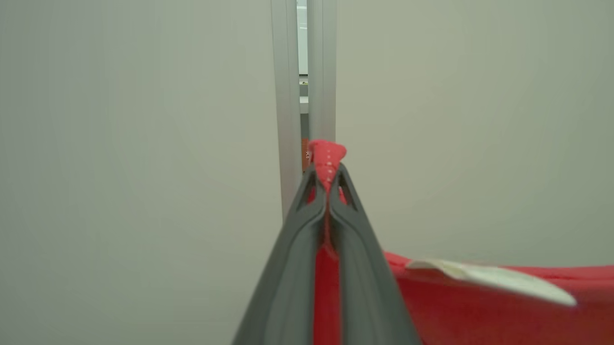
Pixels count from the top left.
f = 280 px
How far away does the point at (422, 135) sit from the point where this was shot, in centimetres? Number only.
41.5
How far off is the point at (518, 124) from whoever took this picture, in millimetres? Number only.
452
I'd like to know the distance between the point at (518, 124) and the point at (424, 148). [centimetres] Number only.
19.1
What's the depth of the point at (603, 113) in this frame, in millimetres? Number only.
495
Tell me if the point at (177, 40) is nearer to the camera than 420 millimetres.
Yes.
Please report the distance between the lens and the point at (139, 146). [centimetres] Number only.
33.1
